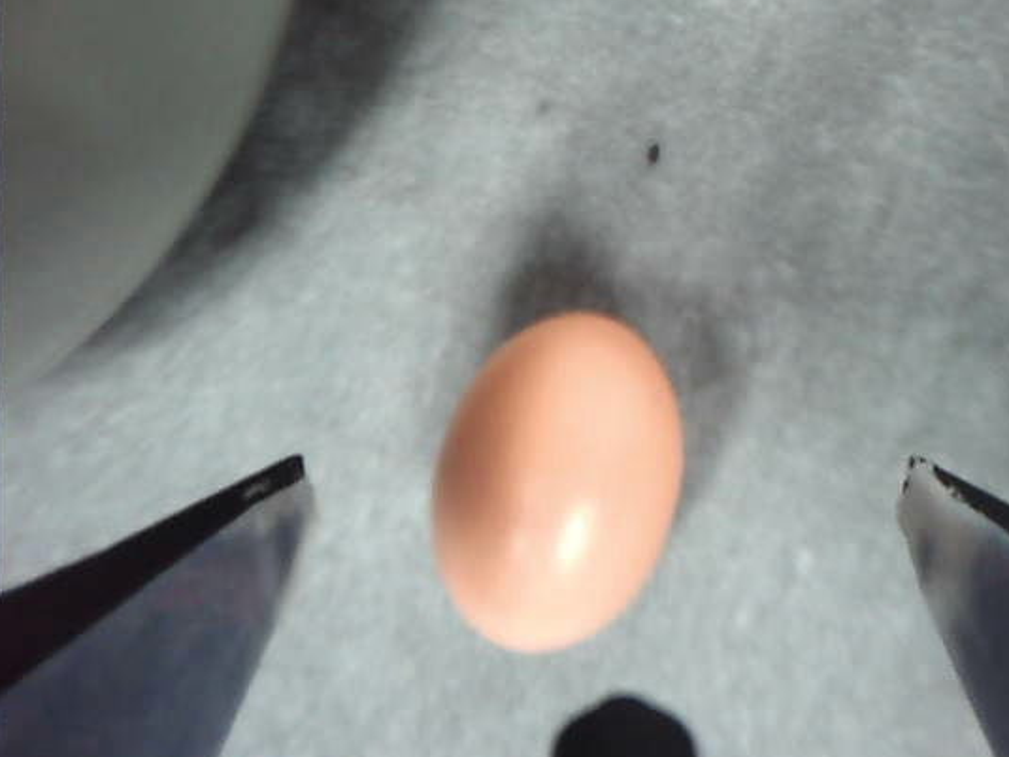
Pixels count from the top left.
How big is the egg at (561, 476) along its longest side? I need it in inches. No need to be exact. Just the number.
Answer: 2
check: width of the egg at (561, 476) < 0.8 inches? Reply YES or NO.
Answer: NO.
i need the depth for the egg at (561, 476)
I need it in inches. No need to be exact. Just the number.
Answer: 5
